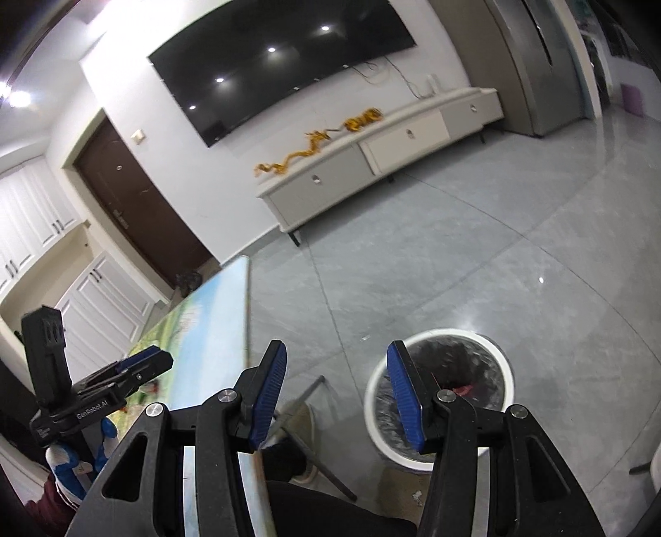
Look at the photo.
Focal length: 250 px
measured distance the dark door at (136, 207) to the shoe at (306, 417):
8.2 feet
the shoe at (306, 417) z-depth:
2.2 feet
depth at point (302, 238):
5.2 feet
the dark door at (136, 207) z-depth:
6.1 feet
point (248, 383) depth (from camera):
0.3 feet
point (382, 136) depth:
4.2 feet
